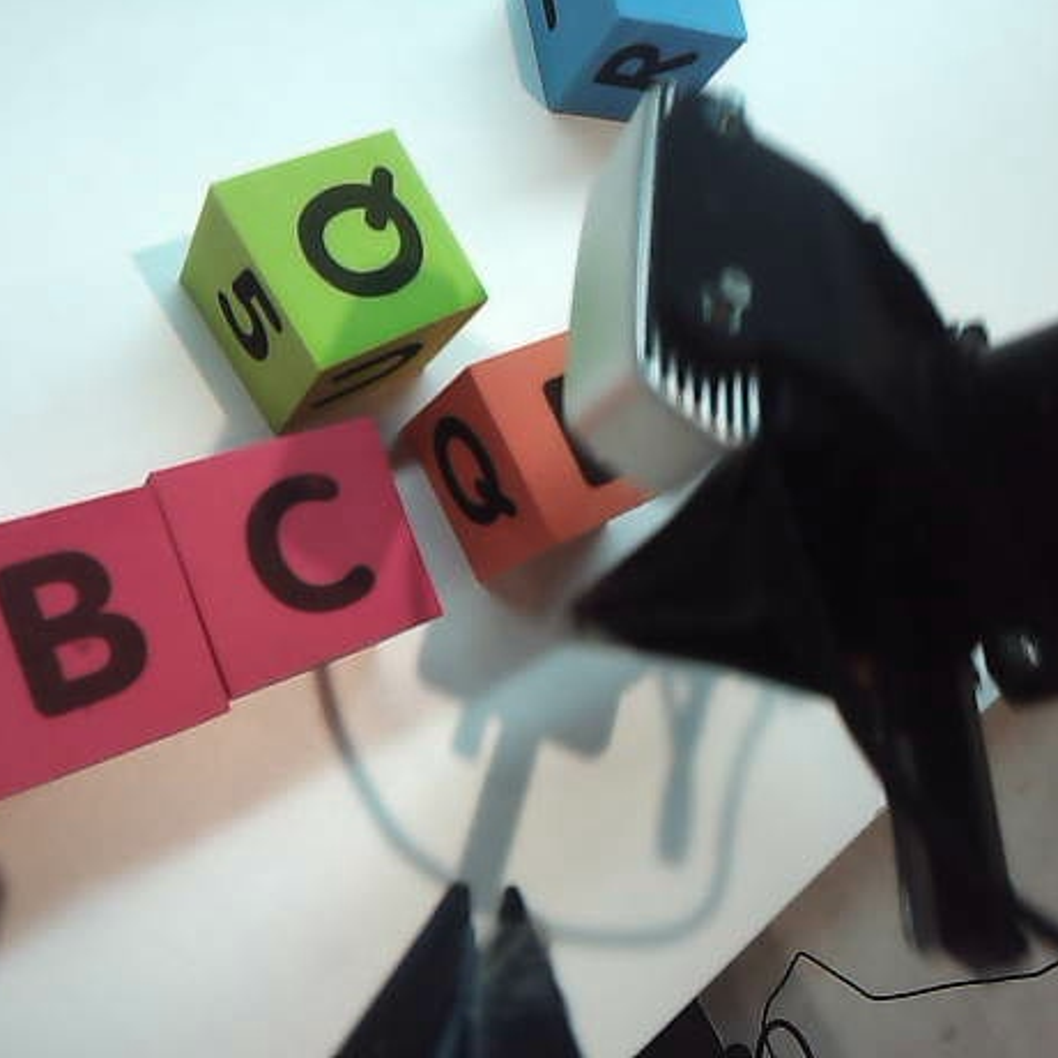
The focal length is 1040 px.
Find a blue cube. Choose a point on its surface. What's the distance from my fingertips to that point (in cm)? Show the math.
Where the fingertips would meet: pixel (481, 927), depth ≈ 9.5 cm
Blue cube: pixel (622, 24), depth ≈ 32.1 cm
Forward = object depth - fingertip depth = 32.1 - 9.5 = 22.6 cm
Right of the fingertips ≈ 2.1 cm
Down from the fingertips ≈ -18.7 cm
Distance = √(forward² + right² + down²) = √(22.6² + 2.1² + (-18.7)²) = 29.4 cm
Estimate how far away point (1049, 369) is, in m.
0.19
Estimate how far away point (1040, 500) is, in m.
0.19
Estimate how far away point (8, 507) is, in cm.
25.1
